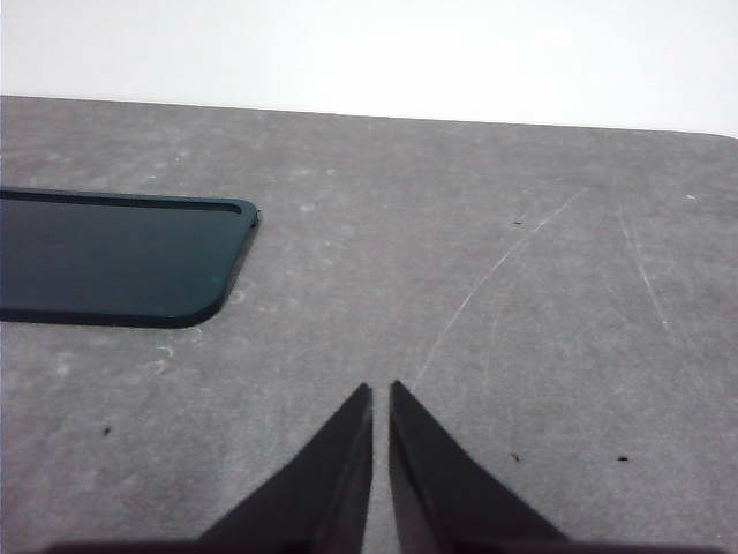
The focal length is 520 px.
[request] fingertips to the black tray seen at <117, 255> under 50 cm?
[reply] yes
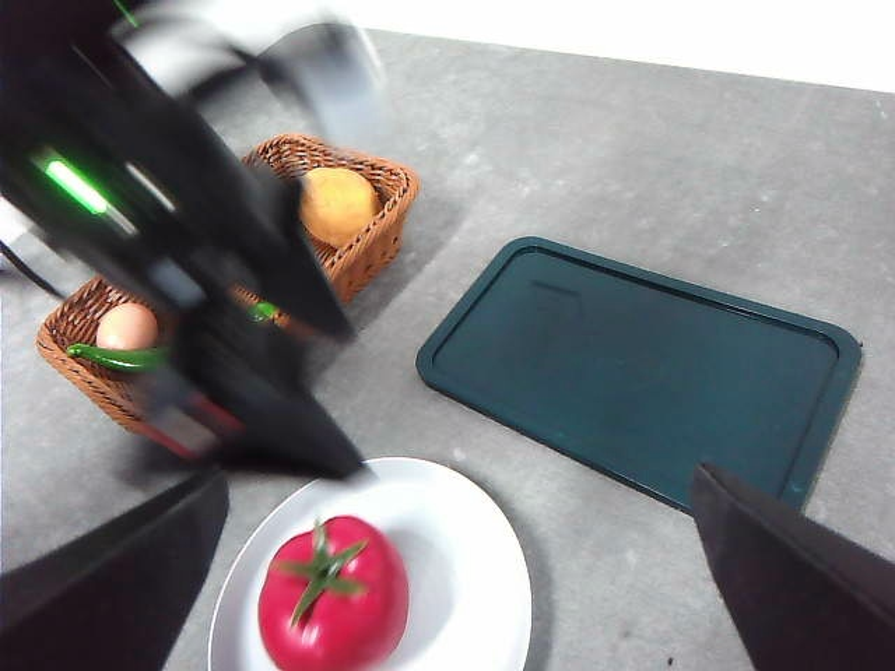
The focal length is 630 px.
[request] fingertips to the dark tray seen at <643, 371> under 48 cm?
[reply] yes
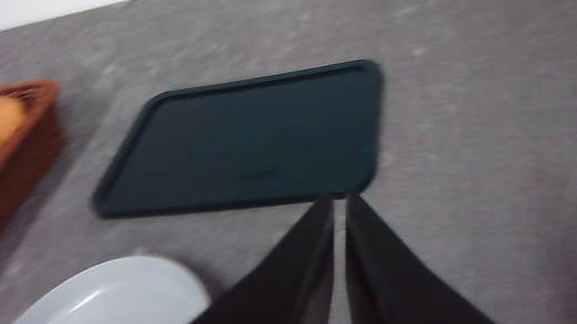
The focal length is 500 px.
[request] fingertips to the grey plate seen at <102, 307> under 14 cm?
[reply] no
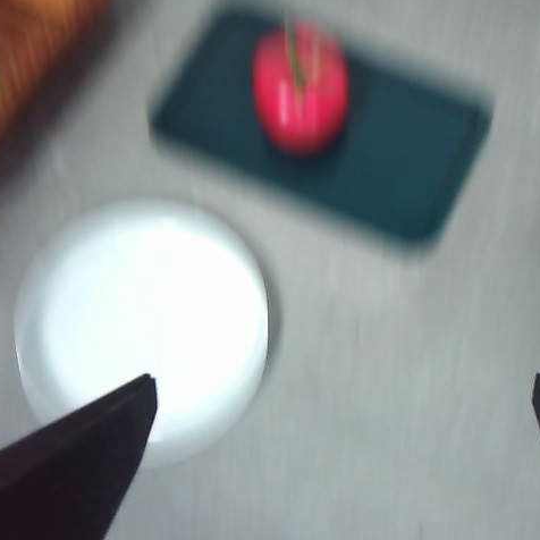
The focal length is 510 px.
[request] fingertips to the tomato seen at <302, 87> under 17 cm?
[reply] no
